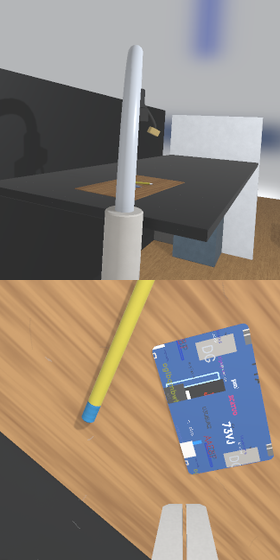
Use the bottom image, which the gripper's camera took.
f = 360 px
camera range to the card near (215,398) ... 20.5 centimetres
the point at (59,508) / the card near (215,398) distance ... 13.6 centimetres
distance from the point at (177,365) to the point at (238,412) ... 4.5 centimetres
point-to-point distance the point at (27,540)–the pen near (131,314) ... 18.7 centimetres
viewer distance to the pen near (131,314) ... 18.5 centimetres
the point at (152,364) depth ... 20.3 centimetres
